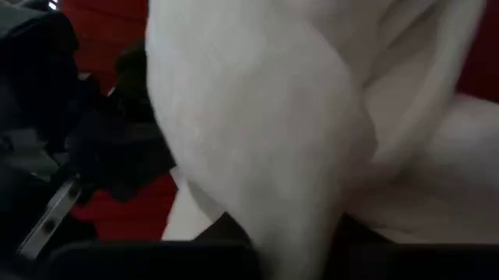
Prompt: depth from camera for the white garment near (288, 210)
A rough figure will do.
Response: 3 inches.

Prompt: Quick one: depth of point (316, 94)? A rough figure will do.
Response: 3 inches.

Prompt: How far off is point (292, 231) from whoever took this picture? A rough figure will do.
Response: 3 inches.

